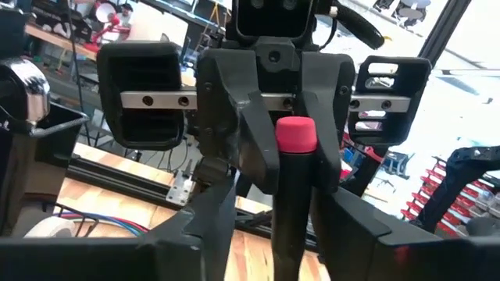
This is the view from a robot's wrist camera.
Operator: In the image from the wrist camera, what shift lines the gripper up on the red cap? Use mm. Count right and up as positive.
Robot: [+4, +29]
